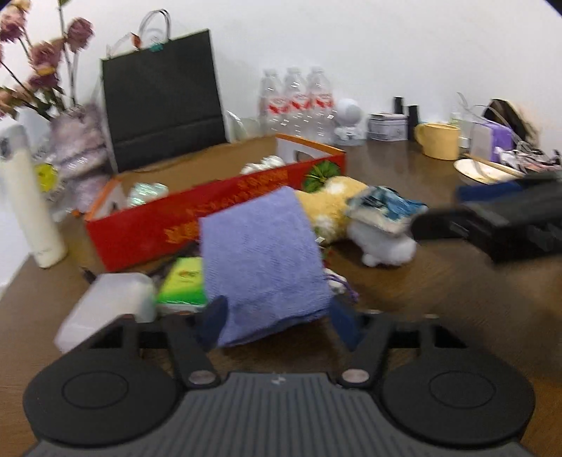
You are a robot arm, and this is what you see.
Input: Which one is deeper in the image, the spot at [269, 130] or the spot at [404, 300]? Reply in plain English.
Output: The spot at [269, 130], by depth.
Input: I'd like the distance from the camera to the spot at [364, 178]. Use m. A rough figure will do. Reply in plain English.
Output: The spot at [364, 178] sits about 0.44 metres away.
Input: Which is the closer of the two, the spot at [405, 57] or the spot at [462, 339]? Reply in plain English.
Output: The spot at [462, 339] sits closer.
